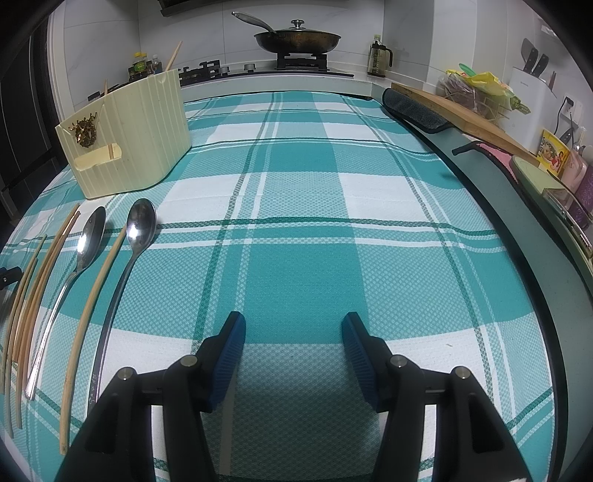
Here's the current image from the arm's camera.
Question: Determine whether the surface at (354, 327) is positioned at a distance of less than 200 millimetres from the camera. Answer yes or no.
Answer: Yes

Question: Determine whether the surface at (441, 258) is positioned at a distance of less than 300 millimetres from the camera. Answer yes or no.
Answer: Yes

Question: Determine whether the surface at (241, 245) is positioned at a distance of less than 64 millimetres from the camera. Answer yes or no.
Answer: No

Question: Determine whether the surface at (344, 391) is positioned at a distance of less than 200 millimetres from the camera. Answer yes or no.
Answer: Yes

Question: Determine whether the surface at (131, 243) is positioned at a distance of less than 210 millimetres from the camera. Answer yes or no.
Answer: Yes

